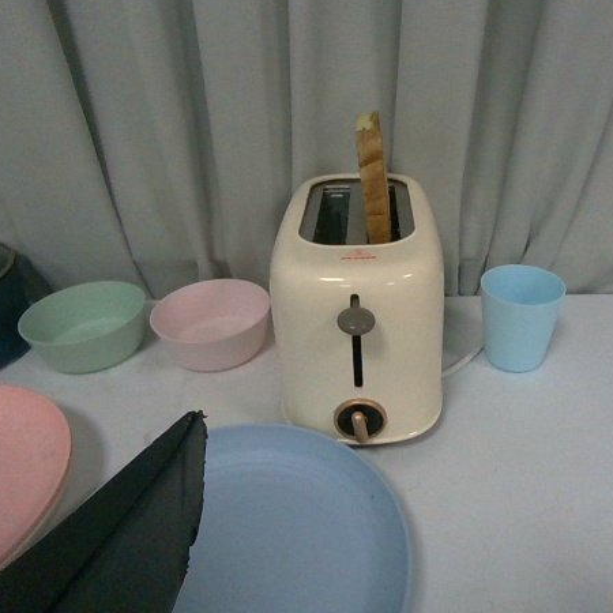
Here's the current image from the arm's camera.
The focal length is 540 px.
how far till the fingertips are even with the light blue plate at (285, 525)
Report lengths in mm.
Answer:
Roughly 168 millimetres
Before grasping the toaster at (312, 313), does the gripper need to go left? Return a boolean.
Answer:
True
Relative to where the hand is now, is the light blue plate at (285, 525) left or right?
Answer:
Left
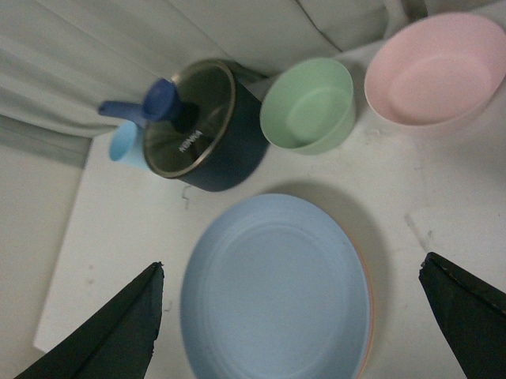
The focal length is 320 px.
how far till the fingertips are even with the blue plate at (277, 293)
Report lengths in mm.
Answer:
Roughly 169 millimetres
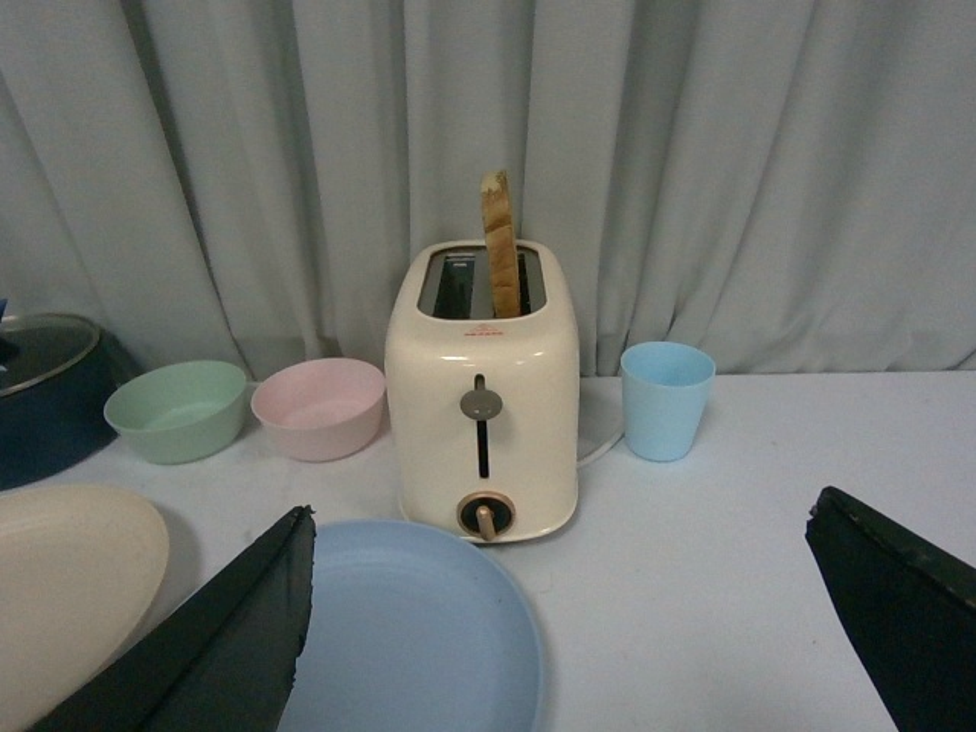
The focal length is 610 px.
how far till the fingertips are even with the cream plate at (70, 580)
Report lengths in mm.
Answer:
Roughly 210 millimetres
